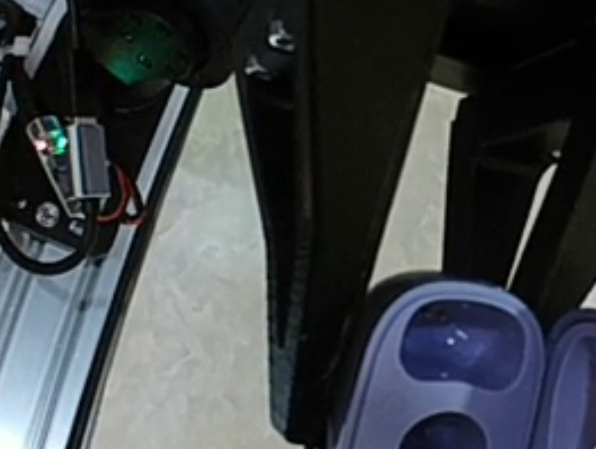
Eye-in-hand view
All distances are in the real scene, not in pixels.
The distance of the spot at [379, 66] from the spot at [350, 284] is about 0.031 meters.
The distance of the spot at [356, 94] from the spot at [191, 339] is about 0.297 meters.
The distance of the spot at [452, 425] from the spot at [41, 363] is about 0.283 meters.
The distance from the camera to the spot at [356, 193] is 0.106 meters.
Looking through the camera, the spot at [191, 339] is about 0.383 meters away.
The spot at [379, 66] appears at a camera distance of 0.101 meters.
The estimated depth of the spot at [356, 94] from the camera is 0.102 meters.
